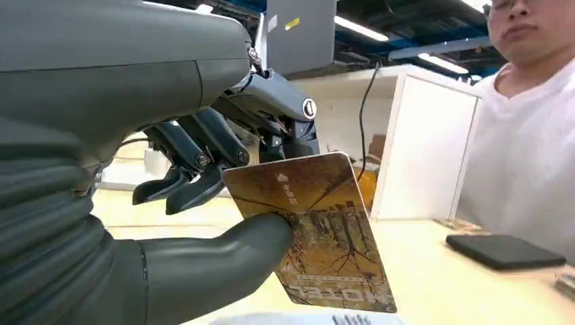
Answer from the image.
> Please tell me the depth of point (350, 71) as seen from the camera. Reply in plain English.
It's 559 mm away.
